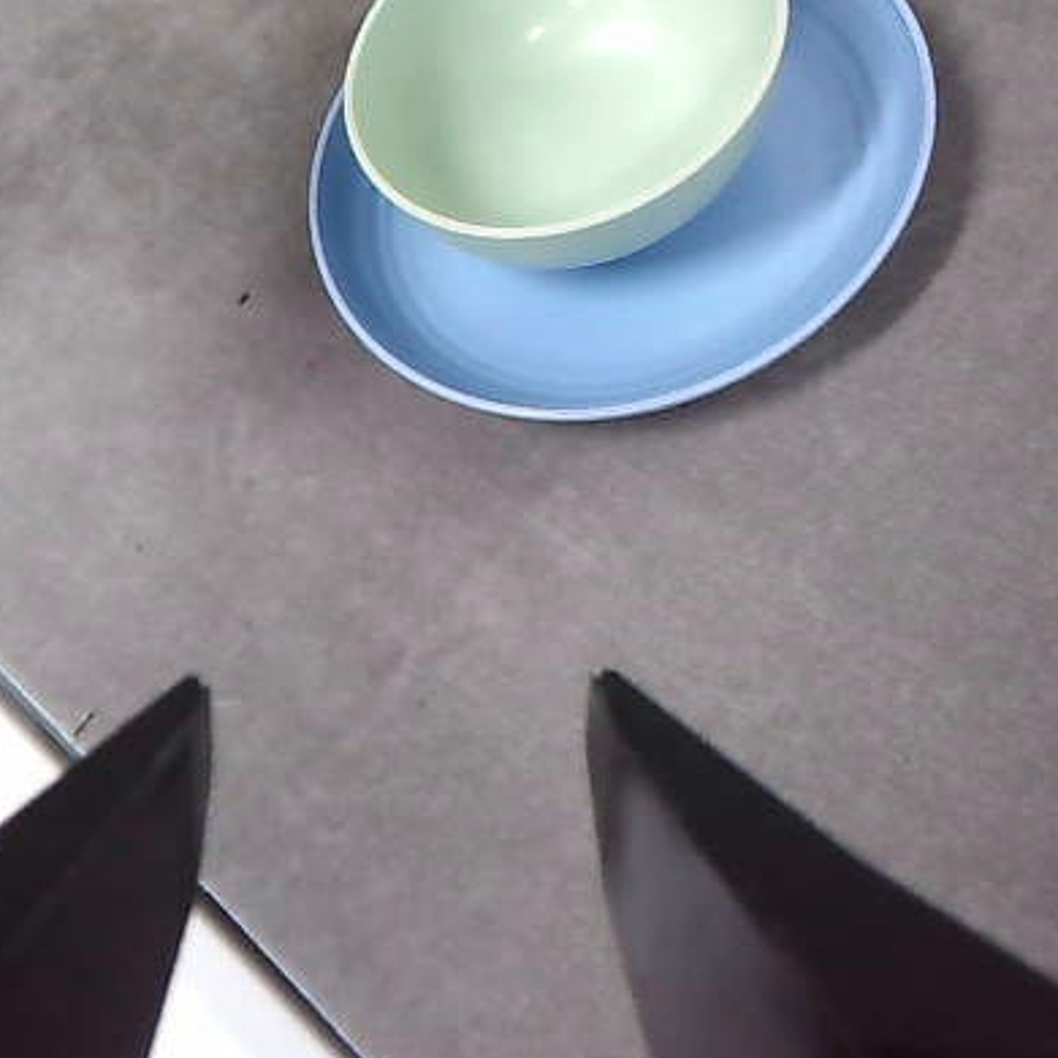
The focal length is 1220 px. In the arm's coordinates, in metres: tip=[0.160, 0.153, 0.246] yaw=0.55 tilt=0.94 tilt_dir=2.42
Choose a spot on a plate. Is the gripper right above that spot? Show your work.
Plate: at (809, 212)
Going straight down, the gripper lands at: (726, 956)
Gap right in the image ≈ 0.053 m
Gap up in the image ≈ 0.209 m
Image right, in the arm's axes = (cos(yaw), sin(yaw)) = (cos(0.55), sin(0.55)) = (0.853, 0.523)
Image up, in the arm's axes = (-sin(yaw), cos(yaw)) = (-0.523, 0.853)
Move = gap right × image right + gap up × image up = 0.053 × (0.853, 0.523) + 0.209 × (-0.523, 0.853) = (-0.064, 0.206) m
Target = tip + move = (0.160, 0.153) + (-0.064, 0.206) = (0.096, 0.359) m
Distance to move = √((-0.064)² + 0.206²) = 0.216 m
Lined up (within 0.02 m)? 0.216 ≥ 0.02, so no
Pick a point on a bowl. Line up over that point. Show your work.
Bowl: at (568, 61)
Going straight down, the gripper lands at: (726, 956)
Gap right in the image ≈ -0.014 m
Gap up in the image ≈ 0.280 m
Image right, in the arm's axes = (cos(yaw), sin(yaw)) = (cos(0.55), sin(0.55)) = (0.853, 0.523)
Image up, in the arm's axes = (-sin(yaw), cos(yaw)) = (-0.523, 0.853)
Move = gap right × image right + gap up × image up = -0.014 × (0.853, 0.523) + 0.280 × (-0.523, 0.853) = (-0.158, 0.232) m
Target = tip + move = (0.160, 0.153) + (-0.158, 0.232) = (0.002, 0.385) m
Distance to move = √((-0.158)² + 0.232²) = 0.281 m
Already lined up (within 0.02 m)? 0.281 ≥ 0.02, so no
